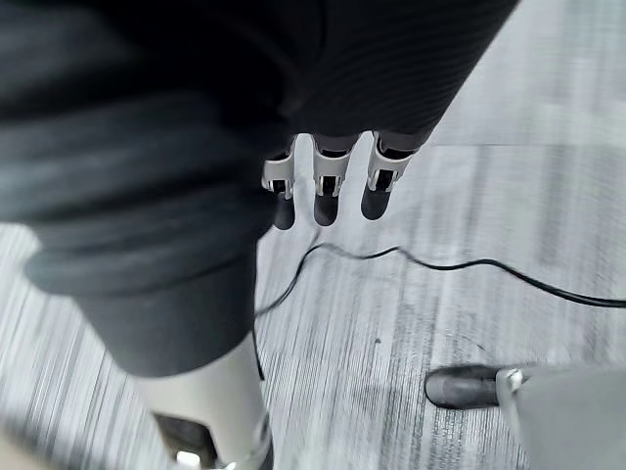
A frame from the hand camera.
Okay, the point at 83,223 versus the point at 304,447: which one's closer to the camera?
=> The point at 83,223
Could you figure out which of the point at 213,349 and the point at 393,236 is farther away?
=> The point at 393,236
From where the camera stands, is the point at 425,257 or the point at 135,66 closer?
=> The point at 135,66
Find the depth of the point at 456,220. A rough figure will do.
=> 53 centimetres
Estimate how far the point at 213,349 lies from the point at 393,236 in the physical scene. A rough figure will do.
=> 53 centimetres
